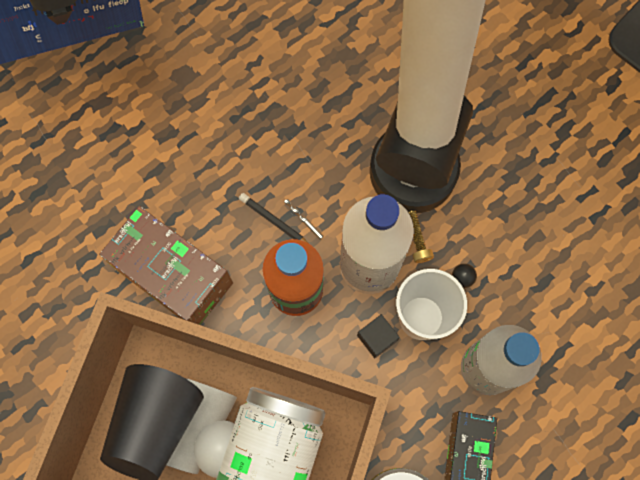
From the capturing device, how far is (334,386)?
81.0 cm

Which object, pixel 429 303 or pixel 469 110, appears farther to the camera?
pixel 429 303

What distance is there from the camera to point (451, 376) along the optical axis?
89.6 centimetres

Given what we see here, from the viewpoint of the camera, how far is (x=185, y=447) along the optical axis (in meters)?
0.808

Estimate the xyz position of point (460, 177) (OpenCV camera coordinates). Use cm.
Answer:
(16.6, -7.4, 95.7)

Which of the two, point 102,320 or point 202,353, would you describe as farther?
point 202,353

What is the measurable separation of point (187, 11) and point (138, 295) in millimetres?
363

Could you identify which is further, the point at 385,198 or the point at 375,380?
the point at 375,380

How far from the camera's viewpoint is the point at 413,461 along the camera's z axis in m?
0.873

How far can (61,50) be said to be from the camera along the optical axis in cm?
100.1

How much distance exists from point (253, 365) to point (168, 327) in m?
0.134

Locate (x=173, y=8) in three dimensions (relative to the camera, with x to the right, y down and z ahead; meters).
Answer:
(-0.183, -0.290, 1.016)

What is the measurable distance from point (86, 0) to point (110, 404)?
43.7 cm

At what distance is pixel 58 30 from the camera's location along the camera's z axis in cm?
88.8

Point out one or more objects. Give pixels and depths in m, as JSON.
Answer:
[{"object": "cup", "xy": [431, 304], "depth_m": 0.913}, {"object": "bottle", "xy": [501, 360], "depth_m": 0.763}]

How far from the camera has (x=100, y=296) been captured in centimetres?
79.8

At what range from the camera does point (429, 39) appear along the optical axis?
24.03 inches

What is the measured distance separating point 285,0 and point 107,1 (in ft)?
0.774
